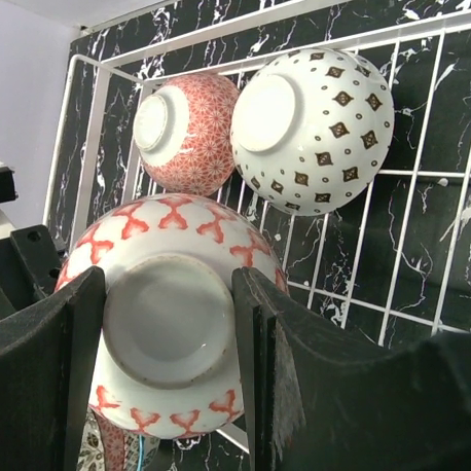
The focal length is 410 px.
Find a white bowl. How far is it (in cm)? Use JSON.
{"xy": [313, 118], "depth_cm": 23.3}
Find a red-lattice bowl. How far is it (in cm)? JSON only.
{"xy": [183, 120], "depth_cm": 32.0}
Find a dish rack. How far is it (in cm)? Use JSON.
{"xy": [335, 301], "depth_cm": 31.6}
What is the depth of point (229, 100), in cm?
32.9
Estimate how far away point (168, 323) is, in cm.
14.1
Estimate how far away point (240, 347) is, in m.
0.140
